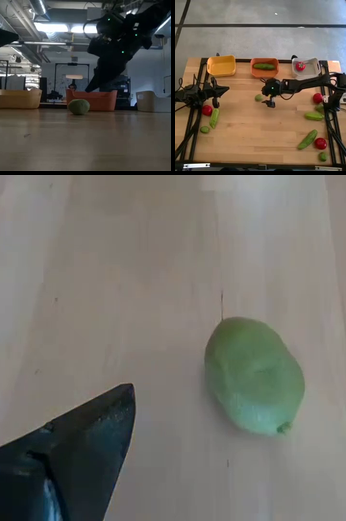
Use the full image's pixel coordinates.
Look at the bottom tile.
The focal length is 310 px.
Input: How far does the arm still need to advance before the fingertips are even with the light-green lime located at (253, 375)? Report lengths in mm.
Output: Approximately 30 millimetres
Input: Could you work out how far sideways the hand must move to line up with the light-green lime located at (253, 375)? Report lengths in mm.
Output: 7 millimetres to the right
